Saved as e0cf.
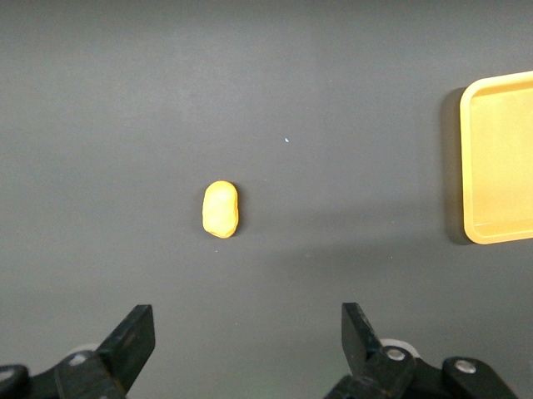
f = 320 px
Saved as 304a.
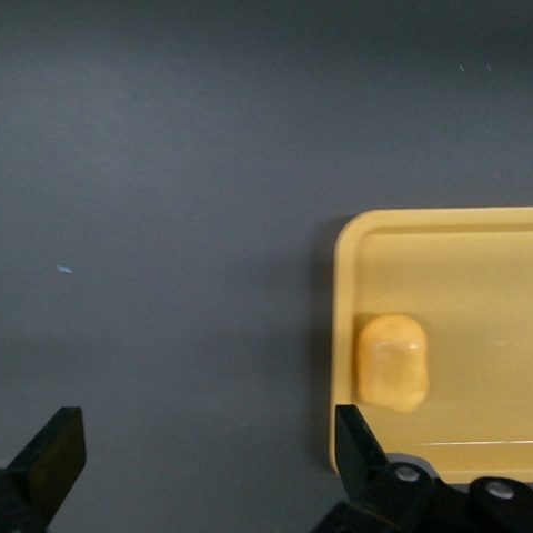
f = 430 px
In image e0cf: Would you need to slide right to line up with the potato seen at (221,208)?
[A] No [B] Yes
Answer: A
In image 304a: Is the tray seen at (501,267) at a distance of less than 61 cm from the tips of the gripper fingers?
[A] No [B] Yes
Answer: B
